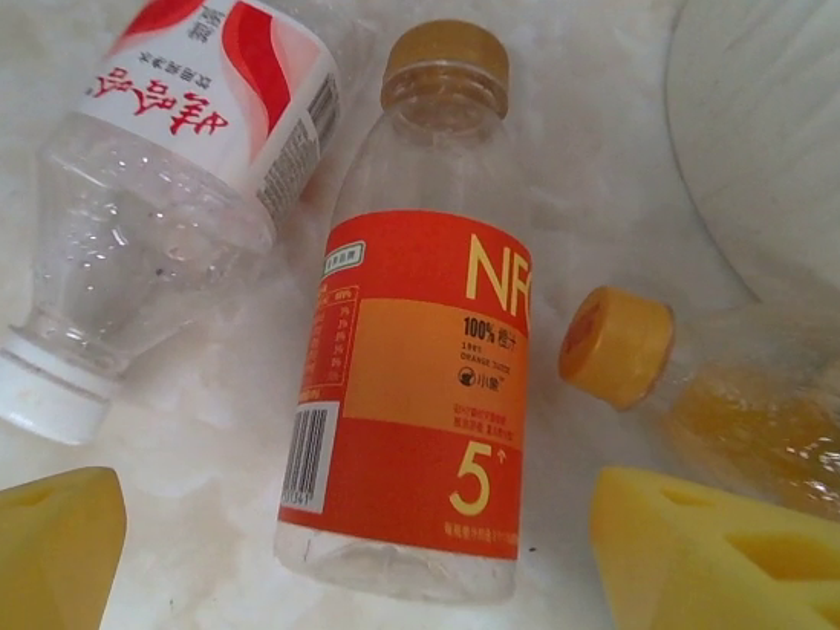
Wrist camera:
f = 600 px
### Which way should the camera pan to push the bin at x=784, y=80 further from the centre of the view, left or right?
left

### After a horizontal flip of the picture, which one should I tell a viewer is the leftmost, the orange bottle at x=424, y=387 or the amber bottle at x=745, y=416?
the amber bottle

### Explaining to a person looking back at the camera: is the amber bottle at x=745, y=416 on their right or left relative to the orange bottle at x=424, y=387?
left

